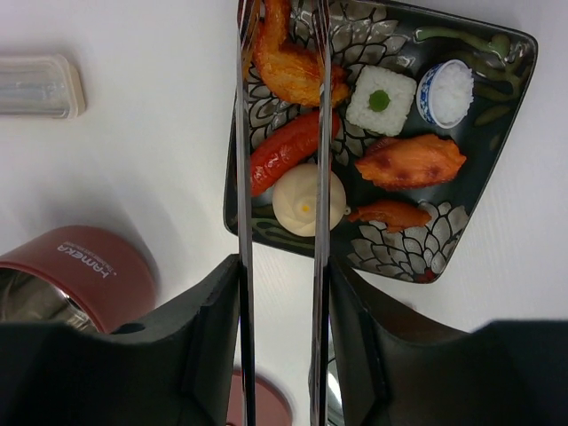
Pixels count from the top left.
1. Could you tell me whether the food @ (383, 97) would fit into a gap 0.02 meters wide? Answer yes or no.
no
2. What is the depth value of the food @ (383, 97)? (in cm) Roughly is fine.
23 centimeters from the camera.
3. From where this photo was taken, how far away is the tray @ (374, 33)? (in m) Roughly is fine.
Estimated at 0.23 meters.
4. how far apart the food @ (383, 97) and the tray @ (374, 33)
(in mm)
Around 44 millimeters.
